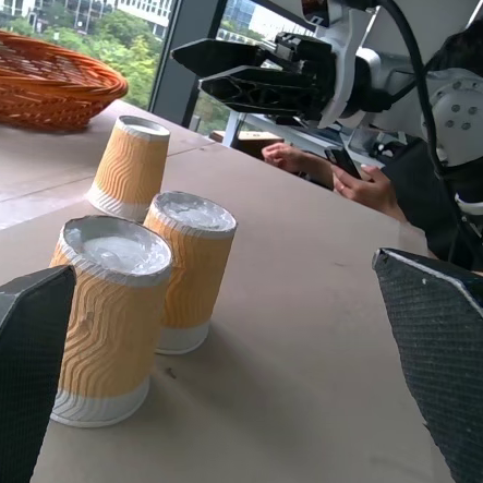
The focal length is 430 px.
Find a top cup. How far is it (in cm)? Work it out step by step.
Position in the image: (127, 184)
Edges: (103, 157), (162, 180)
Size in pixels = sqrt((162 - 103)^2 + (180 - 157)^2) = 63 px
Physical size ≈ 5.8 cm
Depth = focal length * physical size / size in pixels = 430 * 5.8 / 63 = 39.6 cm
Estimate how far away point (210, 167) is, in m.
0.64
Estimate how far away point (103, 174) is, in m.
0.40
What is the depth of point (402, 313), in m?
0.09
